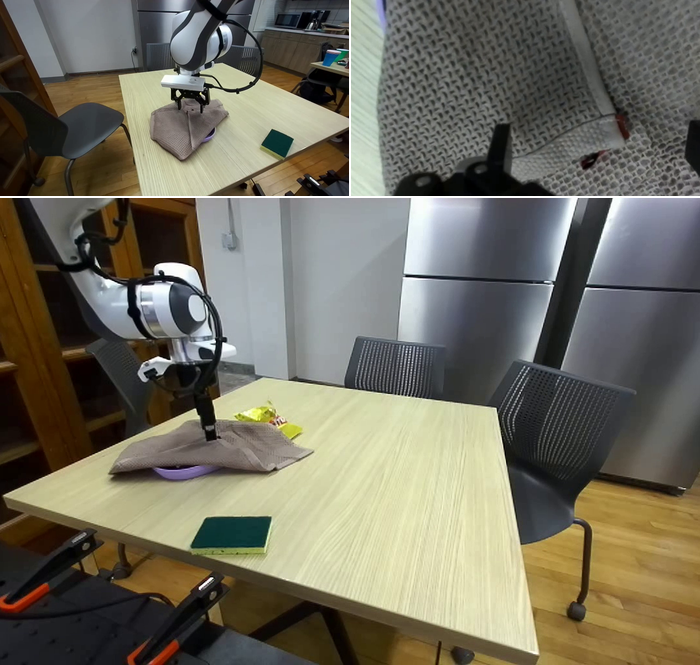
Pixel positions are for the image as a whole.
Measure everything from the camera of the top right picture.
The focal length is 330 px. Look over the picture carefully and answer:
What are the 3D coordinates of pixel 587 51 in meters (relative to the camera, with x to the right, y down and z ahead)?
(0.030, -0.023, 0.155)

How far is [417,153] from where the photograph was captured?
0.182 meters

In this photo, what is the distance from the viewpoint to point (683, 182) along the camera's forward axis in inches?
6.81

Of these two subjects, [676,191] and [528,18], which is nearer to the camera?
[528,18]

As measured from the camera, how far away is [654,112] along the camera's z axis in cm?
16.4

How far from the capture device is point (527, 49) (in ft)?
0.517

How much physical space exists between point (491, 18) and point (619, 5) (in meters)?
0.059

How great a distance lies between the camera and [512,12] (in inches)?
6.01

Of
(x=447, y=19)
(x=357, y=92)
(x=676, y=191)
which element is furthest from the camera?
(x=357, y=92)

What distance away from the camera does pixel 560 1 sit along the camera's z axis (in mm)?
148

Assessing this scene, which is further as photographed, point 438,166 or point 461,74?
point 438,166

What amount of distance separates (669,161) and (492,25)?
4.62 inches

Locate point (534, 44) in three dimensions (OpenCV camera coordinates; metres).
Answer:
(0.004, -0.026, 0.157)

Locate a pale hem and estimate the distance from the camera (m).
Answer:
(578, 30), 0.151 m

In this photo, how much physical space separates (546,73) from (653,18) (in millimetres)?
56

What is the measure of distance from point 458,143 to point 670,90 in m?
0.113

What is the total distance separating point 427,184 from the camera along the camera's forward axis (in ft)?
0.350

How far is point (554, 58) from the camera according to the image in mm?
158
